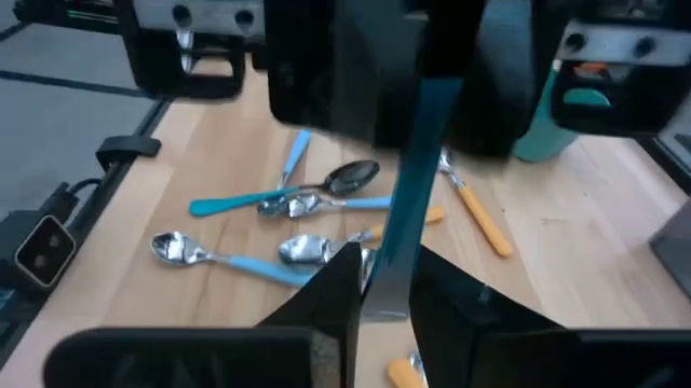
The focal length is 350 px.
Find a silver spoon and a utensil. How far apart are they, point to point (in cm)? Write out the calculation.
Silver spoon: at (347, 179), depth ≈ 38.0 cm
Utensil: at (178, 251), depth ≈ 29.8 cm
Offset in the image plane ≈ 15.8 cm
Depth offset = 38.0 - 29.8 = 8.2 cm
Straight-line distance = sqrt(offset in the image plane^2 + depth offset^2) = sqrt(15.8^2 + 8.2^2) = 17.8 cm
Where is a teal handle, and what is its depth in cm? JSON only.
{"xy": [202, 206], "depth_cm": 34.4}
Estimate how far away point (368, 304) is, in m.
0.094
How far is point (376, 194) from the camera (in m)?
0.395
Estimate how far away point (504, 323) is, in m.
0.059
